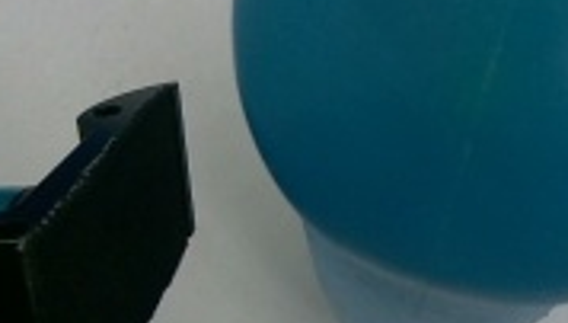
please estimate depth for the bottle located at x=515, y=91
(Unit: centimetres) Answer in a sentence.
Seen from the camera, the bottle located at x=515, y=91 lies at a depth of 4.6 centimetres.
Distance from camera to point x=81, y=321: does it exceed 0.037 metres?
Yes.
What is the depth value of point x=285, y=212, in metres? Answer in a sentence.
In this image, the depth of point x=285, y=212 is roughly 0.219 metres.
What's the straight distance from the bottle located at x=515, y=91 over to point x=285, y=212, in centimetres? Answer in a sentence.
A string stretched from the bottle located at x=515, y=91 to point x=285, y=212 would measure 17.4 centimetres.
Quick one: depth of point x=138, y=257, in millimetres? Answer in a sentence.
Point x=138, y=257 appears at a camera distance of 91 millimetres.
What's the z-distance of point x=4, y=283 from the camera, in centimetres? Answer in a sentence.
In camera coordinates, point x=4, y=283 has a depth of 7.0 centimetres.
